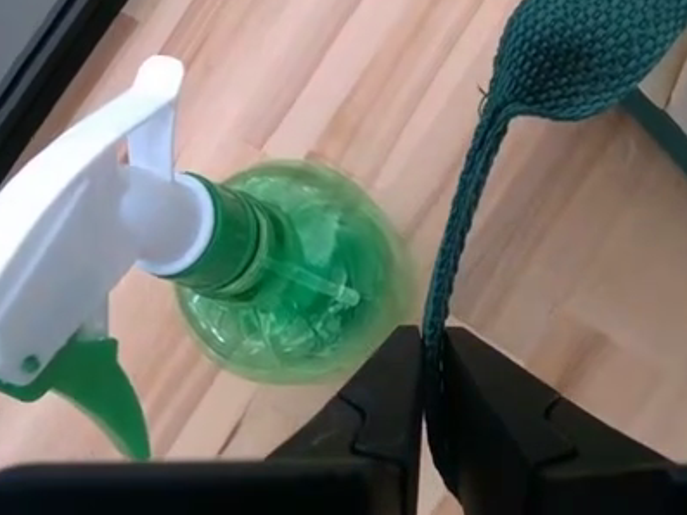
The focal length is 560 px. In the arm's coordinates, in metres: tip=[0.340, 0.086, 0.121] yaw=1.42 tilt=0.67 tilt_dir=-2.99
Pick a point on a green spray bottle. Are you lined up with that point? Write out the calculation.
Green spray bottle: pixel (277, 247)
Where the gripper would land, going straight down: (481, 393)
Error right in the picture ≈ -0.055 m
Error up in the picture ≈ 0.040 m
Picture right, in the arm's axes = (cos(yaw), sin(yaw)) = (cos(1.42), sin(1.42)) = (0.150, 0.989)
Picture up, in the arm's axes = (-sin(yaw), cos(yaw)) = (-0.989, 0.150)
Move = error right × picture right + error up × picture up = -0.055 × (0.150, 0.989) + 0.040 × (-0.989, 0.150) = (-0.048, -0.048) m
New position = tip + move = (0.340, 0.086) + (-0.048, -0.048) = (0.292, 0.038) m
Length of the move = √((-0.048)² + (-0.048)²) = 0.068 m
Lined up (within 0.02 m)? 0.068 ≥ 0.02, so no
